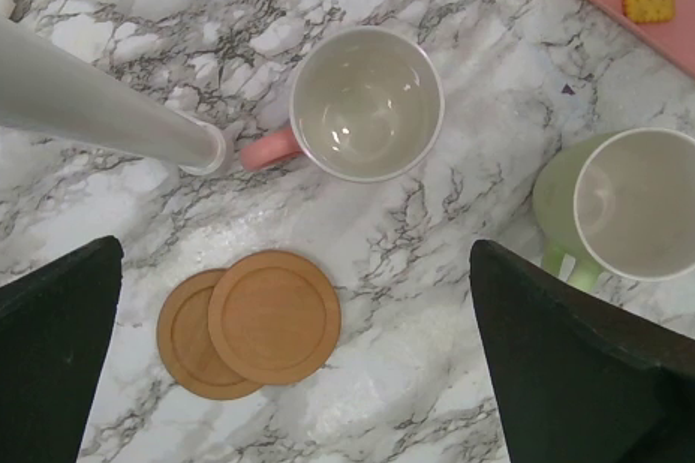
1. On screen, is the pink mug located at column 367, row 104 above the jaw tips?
Yes.
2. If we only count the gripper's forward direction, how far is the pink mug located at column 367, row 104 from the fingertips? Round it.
0.21 meters.
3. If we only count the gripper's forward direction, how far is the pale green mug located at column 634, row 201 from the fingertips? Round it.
0.15 meters.
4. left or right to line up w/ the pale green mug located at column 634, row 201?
Looks like right.
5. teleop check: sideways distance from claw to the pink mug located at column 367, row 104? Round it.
Probably 0.04 meters right.
